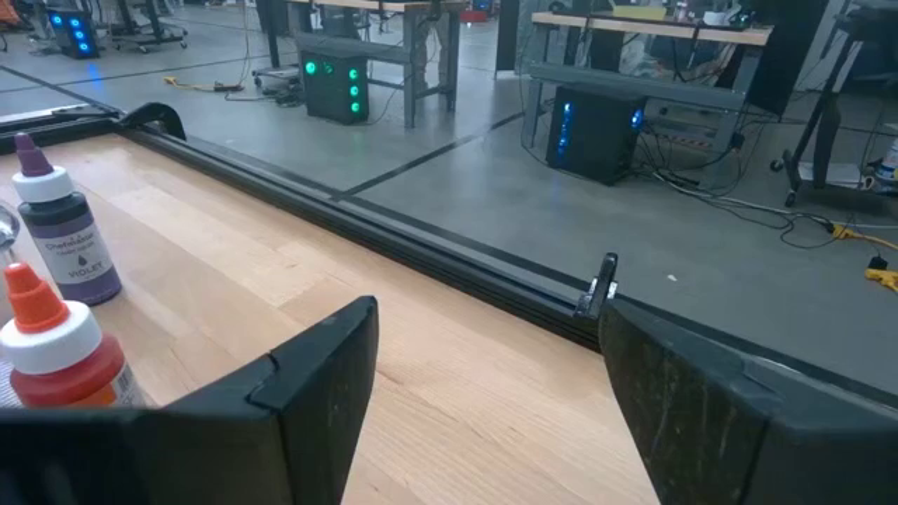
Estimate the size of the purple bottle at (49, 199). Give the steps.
Actual size ≈ 11.7 cm
Opposite edges: (16, 136), (102, 302)
Size in the image = √((102 - 16)² + (302 - 136)²) = 187 px
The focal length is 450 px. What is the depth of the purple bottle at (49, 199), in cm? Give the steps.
Distance = focal length · actual size / size in the image = 450 · 11.7 / 187 = 28.2 cm
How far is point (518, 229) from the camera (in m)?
2.146
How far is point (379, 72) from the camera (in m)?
3.604
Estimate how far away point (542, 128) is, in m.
3.121
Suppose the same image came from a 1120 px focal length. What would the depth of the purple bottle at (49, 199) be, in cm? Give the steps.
Distance = focal length · actual size / size in the image = 1120 · 11.7 / 187 = 70.1 cm
